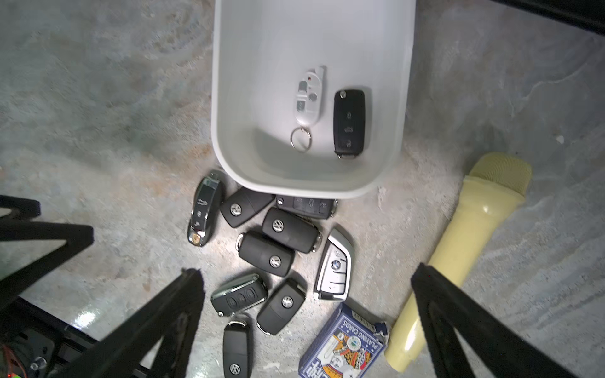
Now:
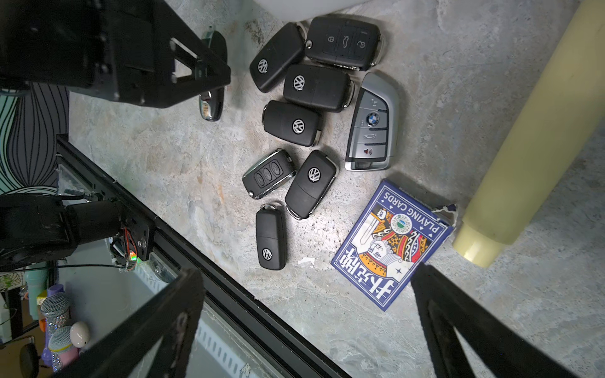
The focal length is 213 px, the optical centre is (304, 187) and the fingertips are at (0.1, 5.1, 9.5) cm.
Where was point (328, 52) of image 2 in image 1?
[297, 207]
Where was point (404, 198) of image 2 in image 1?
[356, 325]
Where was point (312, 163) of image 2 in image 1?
[286, 291]
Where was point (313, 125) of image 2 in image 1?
[288, 262]
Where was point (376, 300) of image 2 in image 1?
out of view
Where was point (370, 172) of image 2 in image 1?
[332, 300]
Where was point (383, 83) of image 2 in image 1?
[343, 239]
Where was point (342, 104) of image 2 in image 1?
[312, 248]
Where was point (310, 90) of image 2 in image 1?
[287, 234]
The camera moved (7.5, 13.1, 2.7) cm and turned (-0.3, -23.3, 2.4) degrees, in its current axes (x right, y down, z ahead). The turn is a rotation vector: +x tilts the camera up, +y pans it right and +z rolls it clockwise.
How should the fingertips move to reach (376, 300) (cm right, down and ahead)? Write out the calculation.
Match in image 1: out of view, so can't triangulate
Depth: about 17.9 cm
Right of the camera: about 6.1 cm
Down from the camera: about 8.9 cm
Offset = (right, down, depth) - fingertips = (6.1, 8.9, 17.9) - (0.1, 5.1, 9.5) = (6.0, 3.8, 8.4) cm
Would closing now pinch that exact spot? no
